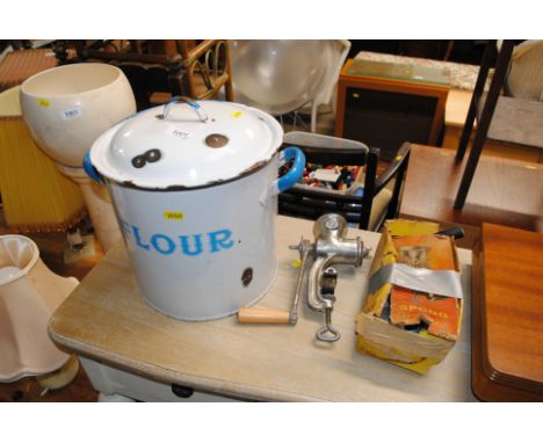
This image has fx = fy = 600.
Edge to edge, the white ceramic planter spans 0.249 m.
Tip to tip, the enamel lid measures about 0.308 m.
In reality, the white enamel flour bin is 0.359 m wide.
In the depth comparison of the enamel lid and the dark wooden chair at pixel (347, 201), the closer one is the enamel lid.
When the white enamel flour bin and the white ceramic planter are compared by distance to the camera, the closer is the white enamel flour bin.
The real-world width of the cardboard box is close to 0.154 m.
